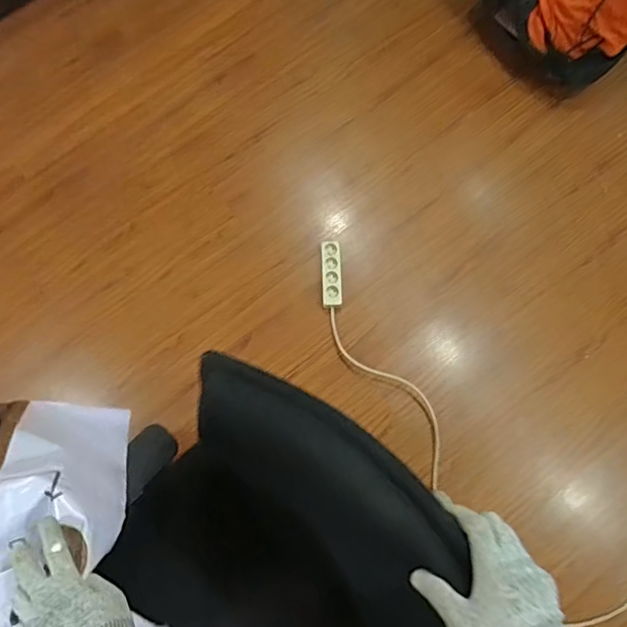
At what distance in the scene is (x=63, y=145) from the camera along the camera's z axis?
1755mm

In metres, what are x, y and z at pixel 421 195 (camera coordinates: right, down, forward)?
(0.393, -0.428, 1.839)

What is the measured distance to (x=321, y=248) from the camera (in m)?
1.577

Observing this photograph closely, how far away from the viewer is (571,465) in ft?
5.768

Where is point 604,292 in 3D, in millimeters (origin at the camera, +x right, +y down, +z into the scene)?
(966, -70, 1678)

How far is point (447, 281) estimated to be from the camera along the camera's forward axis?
1898 mm

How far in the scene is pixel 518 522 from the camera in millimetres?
1812

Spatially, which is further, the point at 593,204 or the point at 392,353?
the point at 593,204

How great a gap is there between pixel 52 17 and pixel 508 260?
186.4 cm

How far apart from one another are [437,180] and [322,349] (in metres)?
0.852

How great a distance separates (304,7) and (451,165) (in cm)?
89.6

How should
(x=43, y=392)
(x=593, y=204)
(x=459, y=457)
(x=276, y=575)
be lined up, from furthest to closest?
1. (x=593, y=204)
2. (x=459, y=457)
3. (x=43, y=392)
4. (x=276, y=575)

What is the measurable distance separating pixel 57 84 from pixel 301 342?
1265 millimetres

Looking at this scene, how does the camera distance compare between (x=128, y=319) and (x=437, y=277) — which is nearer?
(x=128, y=319)

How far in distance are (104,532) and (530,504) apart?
164.9cm

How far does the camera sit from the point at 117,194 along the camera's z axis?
68.19 inches

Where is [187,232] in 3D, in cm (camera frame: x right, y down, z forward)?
(-41.7, -26.8, 167.7)

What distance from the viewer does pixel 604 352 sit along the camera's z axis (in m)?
1.682

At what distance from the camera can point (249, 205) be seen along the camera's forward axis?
1.629 metres

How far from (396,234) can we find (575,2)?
2.767 feet

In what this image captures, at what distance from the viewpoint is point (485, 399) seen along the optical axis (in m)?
1.871

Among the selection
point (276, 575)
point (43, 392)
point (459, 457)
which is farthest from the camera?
point (459, 457)
